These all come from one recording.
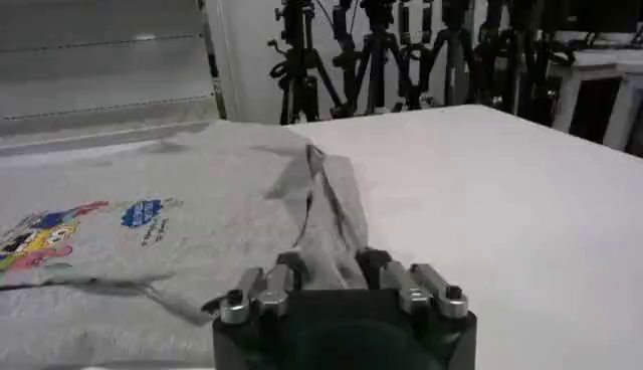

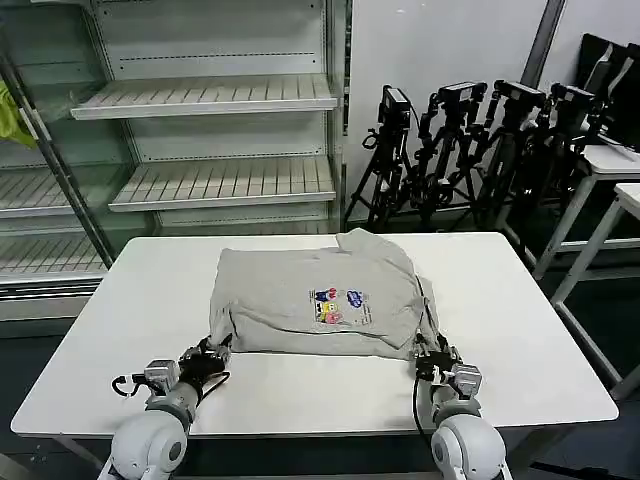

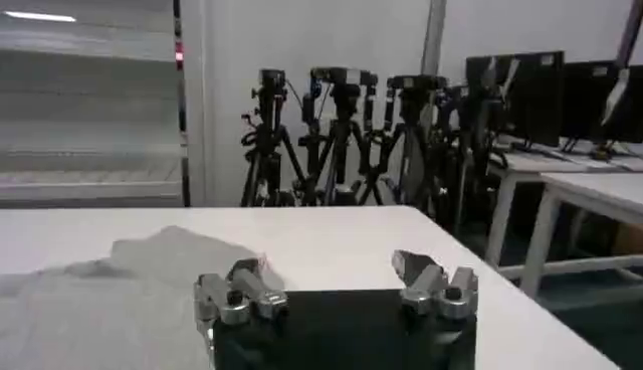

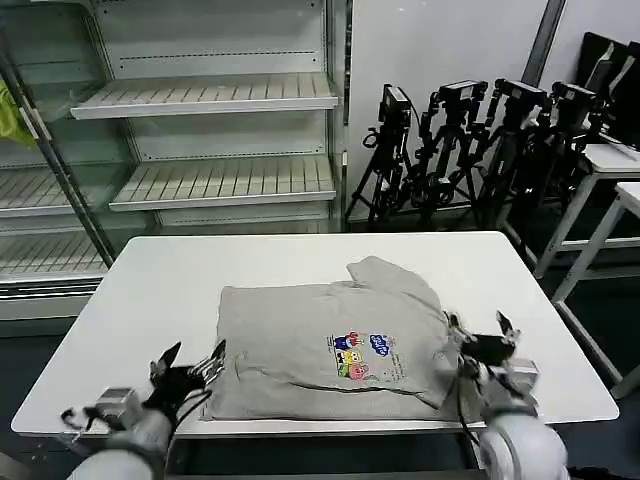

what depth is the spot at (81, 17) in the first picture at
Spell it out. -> one hundred five centimetres
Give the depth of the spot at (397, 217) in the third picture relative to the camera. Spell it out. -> sixty-two centimetres
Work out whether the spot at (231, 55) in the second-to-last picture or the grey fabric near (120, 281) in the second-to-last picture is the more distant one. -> the spot at (231, 55) in the second-to-last picture
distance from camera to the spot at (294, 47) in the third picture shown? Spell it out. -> one hundred fifty centimetres
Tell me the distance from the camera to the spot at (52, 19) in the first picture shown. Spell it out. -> one hundred four centimetres
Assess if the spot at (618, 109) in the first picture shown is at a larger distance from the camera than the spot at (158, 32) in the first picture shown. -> no
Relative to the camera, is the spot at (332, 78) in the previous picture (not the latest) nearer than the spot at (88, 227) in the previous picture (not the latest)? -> no
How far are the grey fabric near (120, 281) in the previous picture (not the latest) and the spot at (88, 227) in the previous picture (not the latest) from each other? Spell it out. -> nineteen centimetres
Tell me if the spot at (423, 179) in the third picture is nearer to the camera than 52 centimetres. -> no
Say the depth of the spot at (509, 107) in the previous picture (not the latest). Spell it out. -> one hundred forty-eight centimetres
